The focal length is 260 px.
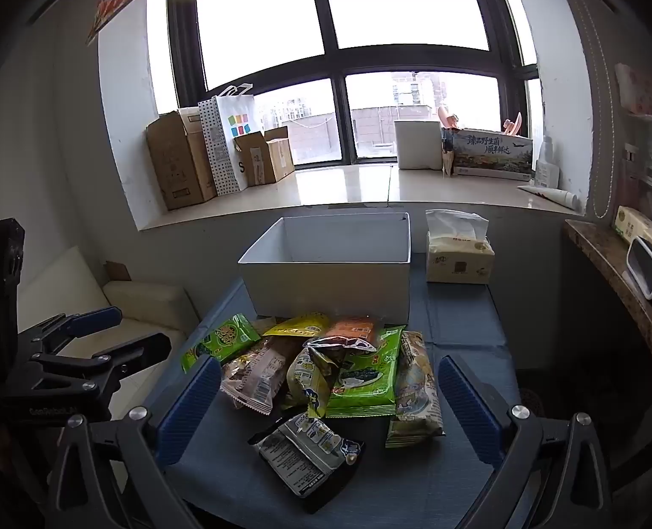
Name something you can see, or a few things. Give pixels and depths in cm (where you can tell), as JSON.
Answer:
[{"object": "empty white box", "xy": [332, 277], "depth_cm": 40.4}, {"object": "cluttered side shelf", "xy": [621, 277]}, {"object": "tissue pack", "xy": [457, 256], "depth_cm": 45.1}, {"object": "blue table", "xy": [459, 328], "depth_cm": 38.2}, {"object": "dark silver packet", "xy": [308, 451], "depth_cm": 22.5}]

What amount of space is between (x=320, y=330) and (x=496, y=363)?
27.0cm

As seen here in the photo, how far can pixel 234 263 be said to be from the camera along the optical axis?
78.0cm

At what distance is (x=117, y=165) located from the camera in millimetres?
695

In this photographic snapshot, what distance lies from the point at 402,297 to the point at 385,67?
0.964 meters

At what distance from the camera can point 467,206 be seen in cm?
52.2

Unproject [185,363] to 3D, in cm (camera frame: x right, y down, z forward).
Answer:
(-24.9, 16.9, 38.8)

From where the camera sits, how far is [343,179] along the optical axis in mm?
834

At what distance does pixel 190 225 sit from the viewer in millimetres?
747

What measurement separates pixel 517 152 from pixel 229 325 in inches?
37.95

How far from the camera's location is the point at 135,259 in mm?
927

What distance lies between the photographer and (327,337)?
0.992 feet

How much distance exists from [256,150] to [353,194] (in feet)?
1.569

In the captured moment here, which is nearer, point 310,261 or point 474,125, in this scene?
point 310,261

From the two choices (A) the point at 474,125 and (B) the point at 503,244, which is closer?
(B) the point at 503,244

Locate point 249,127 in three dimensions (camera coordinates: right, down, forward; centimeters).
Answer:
(-32.7, -59.9, 99.2)

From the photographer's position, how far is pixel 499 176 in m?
0.706

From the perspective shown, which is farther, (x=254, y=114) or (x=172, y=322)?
(x=254, y=114)
